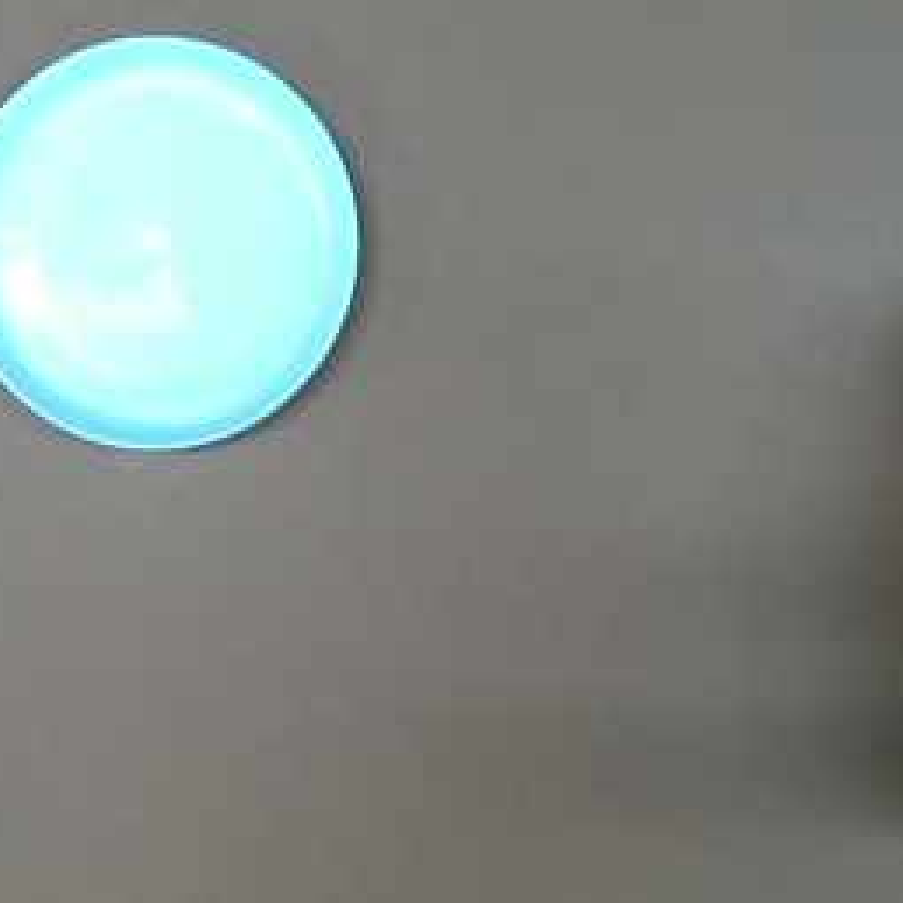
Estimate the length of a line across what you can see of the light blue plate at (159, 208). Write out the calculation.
Actual size ≈ 18.5 cm
Opposite edges: (155, 40), (155, 449)
Size in pixels = 449 − 40 = 409 px
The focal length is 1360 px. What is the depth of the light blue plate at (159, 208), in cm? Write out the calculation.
Depth = focal length × actual size ÷ size in pixels = 1360 × 18.5 ÷ 409 = 61.5 cm
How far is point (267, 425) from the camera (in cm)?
63.4
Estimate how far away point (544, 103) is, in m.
0.62
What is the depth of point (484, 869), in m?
0.64
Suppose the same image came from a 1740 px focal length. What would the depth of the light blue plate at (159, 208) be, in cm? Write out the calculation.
Depth = focal length × actual size ÷ size in pixels = 1740 × 18.5 ÷ 409 = 78.7 cm
